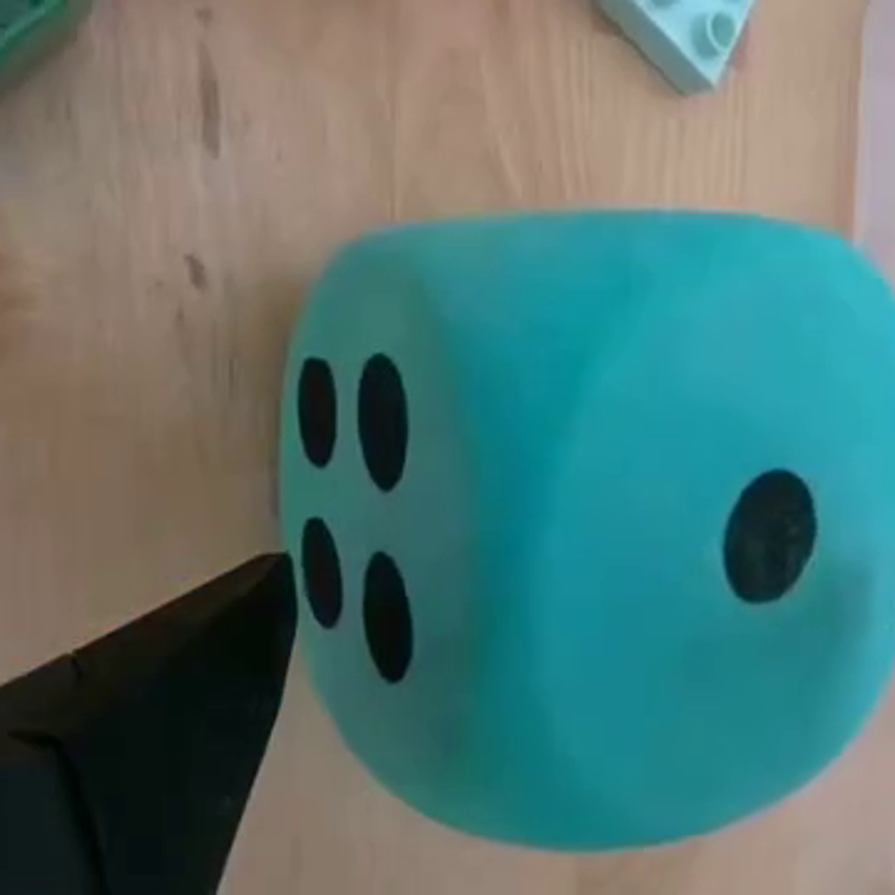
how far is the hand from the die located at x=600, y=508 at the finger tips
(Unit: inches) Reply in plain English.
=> 1.1 in in a straight line.
